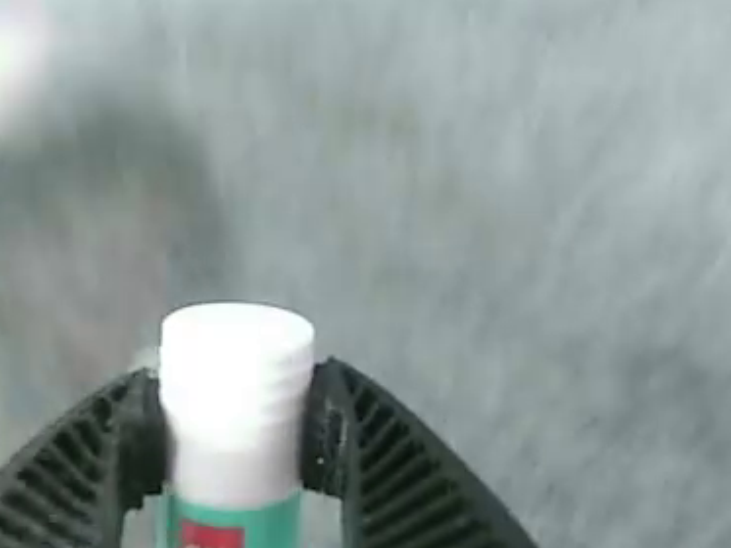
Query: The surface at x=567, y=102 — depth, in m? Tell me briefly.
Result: The depth is 0.21 meters.
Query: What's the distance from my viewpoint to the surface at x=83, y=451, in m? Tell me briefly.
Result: About 0.11 meters from the camera.
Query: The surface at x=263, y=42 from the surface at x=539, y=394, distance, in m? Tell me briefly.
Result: 0.11 meters
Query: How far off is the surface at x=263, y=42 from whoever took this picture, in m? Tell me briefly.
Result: I'd say 0.23 meters.
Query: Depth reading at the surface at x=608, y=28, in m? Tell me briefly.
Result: It's about 0.21 meters away.
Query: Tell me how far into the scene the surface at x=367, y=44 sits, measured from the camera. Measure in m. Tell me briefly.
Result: Depth: 0.22 meters.
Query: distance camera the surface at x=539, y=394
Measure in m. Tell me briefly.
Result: Somewhere near 0.20 meters.
